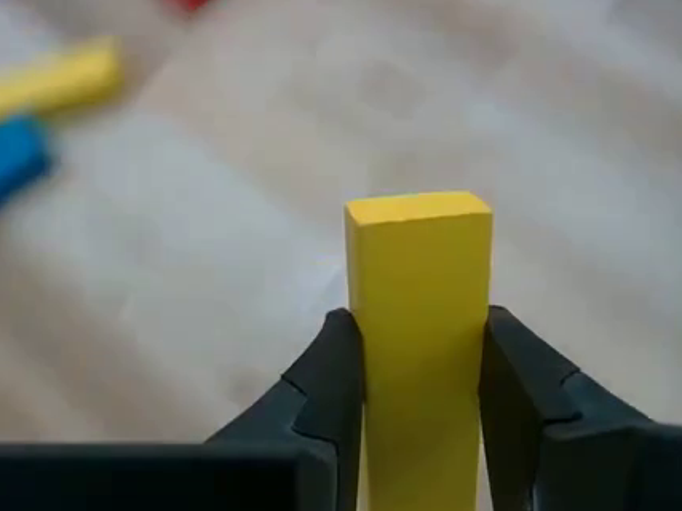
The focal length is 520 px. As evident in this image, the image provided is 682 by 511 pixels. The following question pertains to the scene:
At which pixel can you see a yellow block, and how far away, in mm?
(420, 278), 93 mm

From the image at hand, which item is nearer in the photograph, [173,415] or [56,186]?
[173,415]

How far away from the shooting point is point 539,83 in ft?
0.820

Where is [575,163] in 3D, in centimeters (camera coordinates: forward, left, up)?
(23.5, -10.8, 4.2)

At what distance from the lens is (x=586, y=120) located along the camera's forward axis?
0.241 meters

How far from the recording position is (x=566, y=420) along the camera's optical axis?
62 millimetres

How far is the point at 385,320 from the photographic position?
0.094 m

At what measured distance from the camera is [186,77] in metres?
0.274

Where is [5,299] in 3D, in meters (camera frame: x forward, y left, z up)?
(0.245, 0.159, -0.021)

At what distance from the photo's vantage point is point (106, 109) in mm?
273

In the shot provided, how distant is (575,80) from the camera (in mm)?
248

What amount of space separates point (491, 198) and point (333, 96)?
9.4 centimetres

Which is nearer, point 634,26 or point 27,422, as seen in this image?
point 27,422

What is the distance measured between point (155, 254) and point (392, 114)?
0.434ft

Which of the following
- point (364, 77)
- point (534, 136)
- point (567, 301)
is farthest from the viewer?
point (364, 77)

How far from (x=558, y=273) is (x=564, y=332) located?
0.083 feet

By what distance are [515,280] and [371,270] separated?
0.483 ft

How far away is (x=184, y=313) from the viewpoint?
23.3cm
